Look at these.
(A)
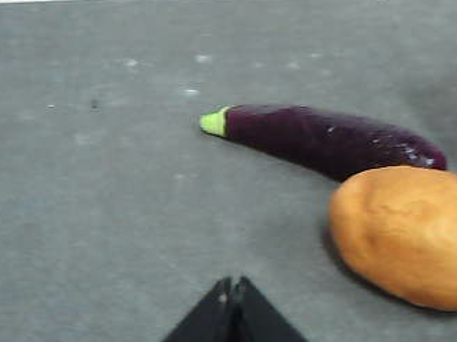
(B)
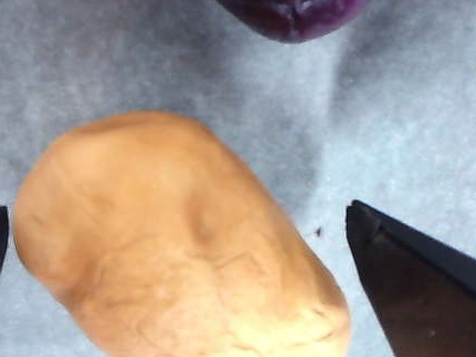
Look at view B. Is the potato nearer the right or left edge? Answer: Left
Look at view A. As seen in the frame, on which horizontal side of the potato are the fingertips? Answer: Left
